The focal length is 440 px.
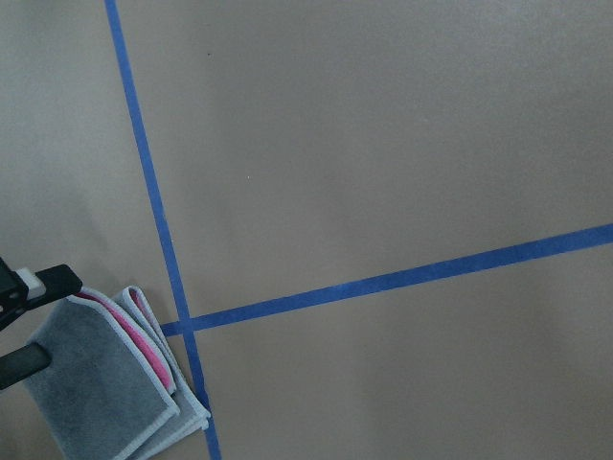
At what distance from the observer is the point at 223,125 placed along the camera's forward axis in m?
0.32

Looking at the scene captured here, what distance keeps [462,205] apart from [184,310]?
21.1 centimetres

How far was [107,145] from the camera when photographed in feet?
1.17

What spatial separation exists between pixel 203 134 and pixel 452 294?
0.21 metres

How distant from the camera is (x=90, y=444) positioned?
0.34 metres

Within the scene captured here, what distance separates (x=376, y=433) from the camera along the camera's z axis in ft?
0.94

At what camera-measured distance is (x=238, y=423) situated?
1.044 ft

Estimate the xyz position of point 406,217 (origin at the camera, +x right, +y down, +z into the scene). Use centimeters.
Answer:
(6.2, -0.7, 27.5)

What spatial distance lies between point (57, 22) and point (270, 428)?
372 millimetres

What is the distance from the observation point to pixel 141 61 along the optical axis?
0.34m

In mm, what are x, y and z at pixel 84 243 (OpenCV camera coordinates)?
(-185, 13, 367)

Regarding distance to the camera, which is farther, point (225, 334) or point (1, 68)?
point (1, 68)

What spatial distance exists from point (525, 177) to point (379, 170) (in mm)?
84

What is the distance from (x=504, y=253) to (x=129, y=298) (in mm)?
265

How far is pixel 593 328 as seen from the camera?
242mm

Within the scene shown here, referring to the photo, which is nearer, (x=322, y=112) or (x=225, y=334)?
(x=322, y=112)

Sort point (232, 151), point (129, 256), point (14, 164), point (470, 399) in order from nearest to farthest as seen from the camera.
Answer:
point (470, 399)
point (232, 151)
point (129, 256)
point (14, 164)

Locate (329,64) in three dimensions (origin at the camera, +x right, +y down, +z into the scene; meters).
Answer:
(0.015, -0.108, 0.291)

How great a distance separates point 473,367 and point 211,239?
19.5cm

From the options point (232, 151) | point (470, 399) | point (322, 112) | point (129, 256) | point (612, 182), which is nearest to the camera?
point (612, 182)

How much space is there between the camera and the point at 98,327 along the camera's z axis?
0.33 meters

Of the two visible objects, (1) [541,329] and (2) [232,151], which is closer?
(1) [541,329]

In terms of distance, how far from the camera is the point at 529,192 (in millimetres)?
251
